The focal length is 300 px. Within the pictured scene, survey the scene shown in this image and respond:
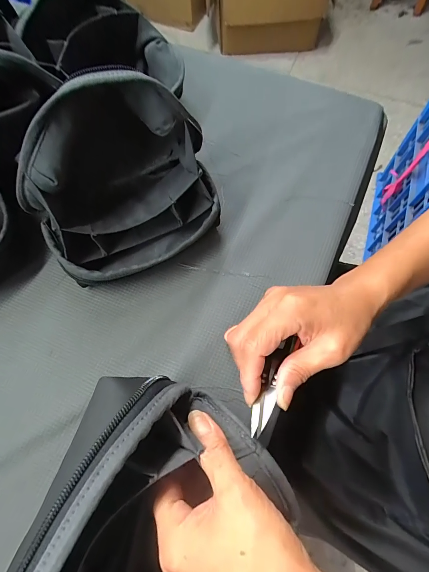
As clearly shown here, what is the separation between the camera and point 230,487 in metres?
0.159

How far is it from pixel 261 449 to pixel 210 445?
36 mm

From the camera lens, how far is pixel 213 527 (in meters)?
0.154

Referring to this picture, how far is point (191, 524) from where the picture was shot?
0.158 m

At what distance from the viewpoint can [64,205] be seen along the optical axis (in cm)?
28.5

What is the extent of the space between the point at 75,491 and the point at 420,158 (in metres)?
1.099

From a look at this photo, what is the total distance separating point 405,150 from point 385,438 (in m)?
1.028

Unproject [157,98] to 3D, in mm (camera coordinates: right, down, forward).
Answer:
(-45, -149, 239)

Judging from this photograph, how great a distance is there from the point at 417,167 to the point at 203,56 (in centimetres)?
76.5

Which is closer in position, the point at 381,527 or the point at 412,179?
the point at 381,527

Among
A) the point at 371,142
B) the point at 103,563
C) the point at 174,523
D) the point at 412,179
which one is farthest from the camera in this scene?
the point at 412,179

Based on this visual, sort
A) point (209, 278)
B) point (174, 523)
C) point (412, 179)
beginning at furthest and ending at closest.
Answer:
point (412, 179)
point (209, 278)
point (174, 523)

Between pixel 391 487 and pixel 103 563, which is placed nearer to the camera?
pixel 103 563

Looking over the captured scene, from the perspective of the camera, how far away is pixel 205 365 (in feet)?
0.931

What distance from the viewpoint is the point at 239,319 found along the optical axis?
29.8 cm

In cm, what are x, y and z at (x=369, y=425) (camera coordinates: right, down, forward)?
(18.8, 16.9, 36.7)

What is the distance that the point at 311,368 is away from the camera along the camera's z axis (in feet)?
0.668

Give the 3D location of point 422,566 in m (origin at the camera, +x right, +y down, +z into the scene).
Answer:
(0.205, 0.276, 0.298)

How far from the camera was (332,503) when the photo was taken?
33.4 cm

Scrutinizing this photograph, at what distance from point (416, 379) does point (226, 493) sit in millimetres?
274

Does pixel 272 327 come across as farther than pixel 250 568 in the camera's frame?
Yes

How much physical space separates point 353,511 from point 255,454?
22.9 cm

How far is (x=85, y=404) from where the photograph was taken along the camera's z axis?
0.271 meters
